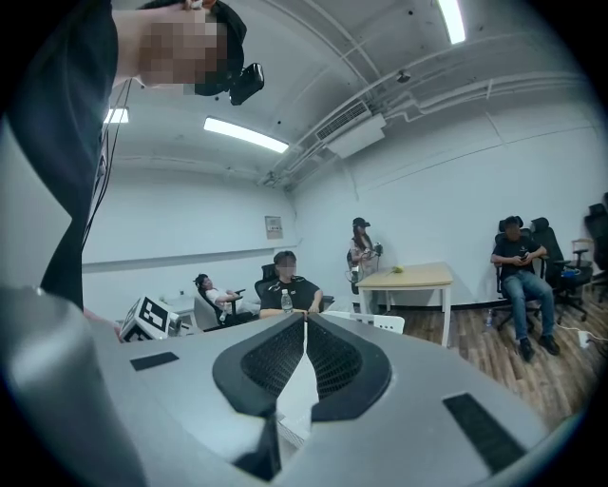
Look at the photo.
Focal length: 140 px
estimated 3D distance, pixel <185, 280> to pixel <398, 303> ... 11.8 feet
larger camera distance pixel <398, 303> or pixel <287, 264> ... pixel <398, 303>
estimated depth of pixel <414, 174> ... 5.7 feet
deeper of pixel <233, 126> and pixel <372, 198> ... pixel <372, 198>
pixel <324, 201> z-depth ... 9.9 feet
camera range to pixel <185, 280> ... 6.6 feet
